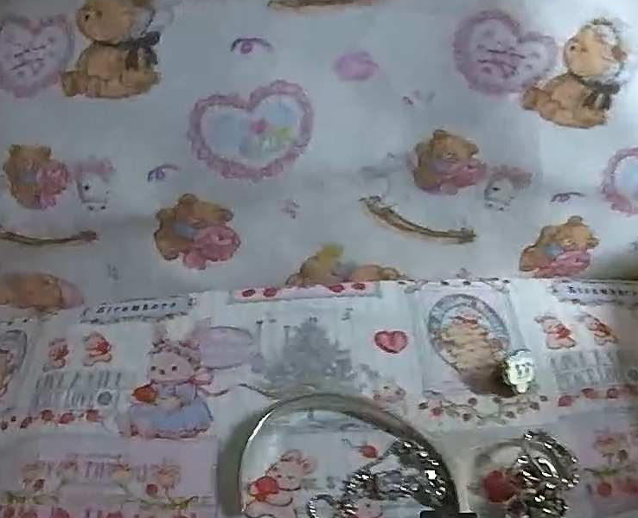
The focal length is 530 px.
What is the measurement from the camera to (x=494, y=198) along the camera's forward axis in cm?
17.3

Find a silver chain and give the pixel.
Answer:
(428, 484)

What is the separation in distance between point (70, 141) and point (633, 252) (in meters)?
0.21

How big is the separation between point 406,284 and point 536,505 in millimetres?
92

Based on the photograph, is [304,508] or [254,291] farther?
[254,291]

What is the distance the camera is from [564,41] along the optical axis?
134mm

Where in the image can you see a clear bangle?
(286, 418)

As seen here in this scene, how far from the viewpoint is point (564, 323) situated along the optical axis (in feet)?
0.57

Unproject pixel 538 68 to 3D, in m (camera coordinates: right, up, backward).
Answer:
(0.060, 0.059, -0.140)

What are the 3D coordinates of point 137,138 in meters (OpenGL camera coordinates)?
(-0.056, 0.039, -0.155)

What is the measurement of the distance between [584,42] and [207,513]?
0.554 ft

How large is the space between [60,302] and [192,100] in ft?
0.32

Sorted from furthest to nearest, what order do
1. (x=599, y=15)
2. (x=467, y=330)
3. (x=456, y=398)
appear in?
1. (x=467, y=330)
2. (x=456, y=398)
3. (x=599, y=15)

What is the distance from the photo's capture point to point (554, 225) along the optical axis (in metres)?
0.18

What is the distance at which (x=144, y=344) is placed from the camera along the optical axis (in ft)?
0.57

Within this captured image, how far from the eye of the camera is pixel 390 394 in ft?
0.51

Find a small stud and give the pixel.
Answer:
(515, 370)

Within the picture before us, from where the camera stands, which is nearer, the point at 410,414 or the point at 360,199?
the point at 410,414

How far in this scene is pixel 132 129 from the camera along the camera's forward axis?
15.2cm

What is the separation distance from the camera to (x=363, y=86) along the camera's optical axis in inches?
5.83
